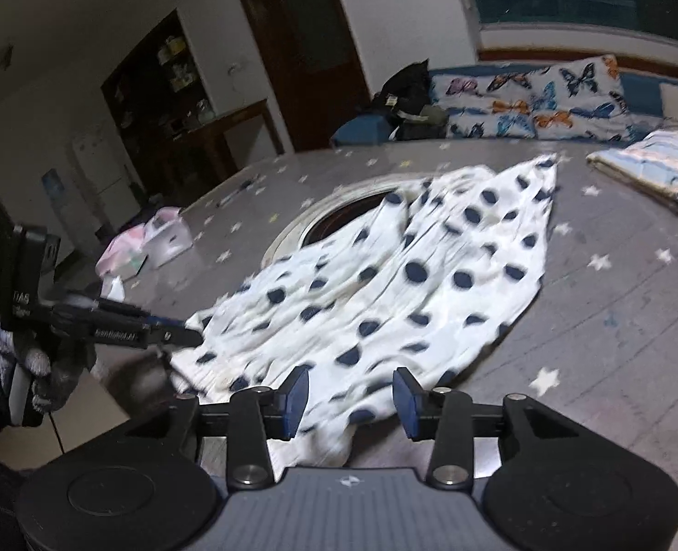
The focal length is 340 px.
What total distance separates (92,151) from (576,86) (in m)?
5.198

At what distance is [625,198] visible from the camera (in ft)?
1.083

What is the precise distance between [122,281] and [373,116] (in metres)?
1.517

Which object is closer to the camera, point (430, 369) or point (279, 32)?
point (430, 369)

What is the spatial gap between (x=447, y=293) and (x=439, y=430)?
0.689ft

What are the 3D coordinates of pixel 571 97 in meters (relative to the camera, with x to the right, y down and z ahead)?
(1.248, -0.993, 1.353)

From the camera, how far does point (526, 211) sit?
1.025ft

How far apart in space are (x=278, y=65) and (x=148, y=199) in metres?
2.792

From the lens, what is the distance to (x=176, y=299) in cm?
43.9

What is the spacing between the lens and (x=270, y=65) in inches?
98.53

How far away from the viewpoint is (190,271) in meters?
0.496

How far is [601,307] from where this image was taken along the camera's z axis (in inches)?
8.87

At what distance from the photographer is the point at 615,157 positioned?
14.87 inches

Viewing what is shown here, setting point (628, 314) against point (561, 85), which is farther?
point (561, 85)

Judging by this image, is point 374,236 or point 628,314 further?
point 374,236

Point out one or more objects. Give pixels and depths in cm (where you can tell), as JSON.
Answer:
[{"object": "sofa", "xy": [640, 91]}, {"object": "dark wooden door", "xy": [299, 52], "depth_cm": 242.5}]

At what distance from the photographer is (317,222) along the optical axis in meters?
0.505

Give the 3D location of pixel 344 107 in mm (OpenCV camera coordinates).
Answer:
(40, -1366, 2539)
